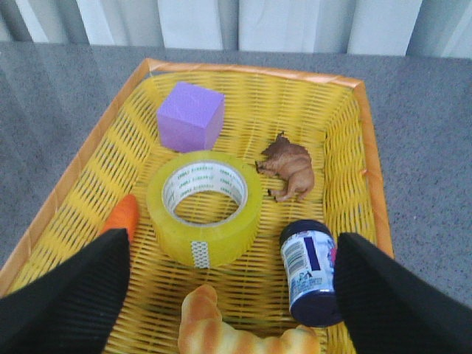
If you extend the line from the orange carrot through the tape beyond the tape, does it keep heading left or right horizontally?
right
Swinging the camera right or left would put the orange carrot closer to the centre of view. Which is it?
left
